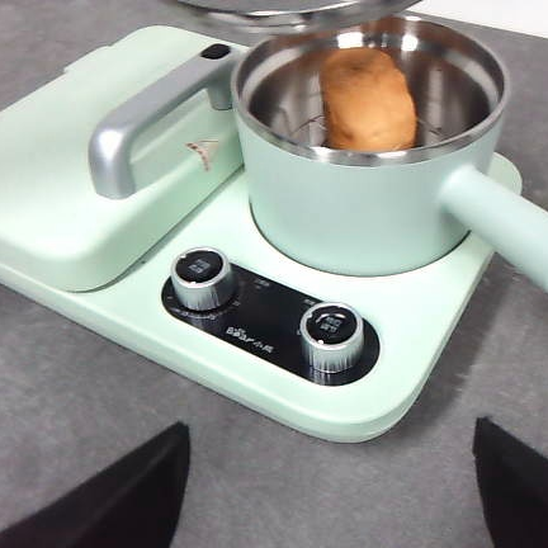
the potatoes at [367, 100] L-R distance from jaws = 0.02 meters right
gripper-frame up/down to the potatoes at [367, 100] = 0.06 meters up
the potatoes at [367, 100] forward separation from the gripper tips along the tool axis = 0.24 meters
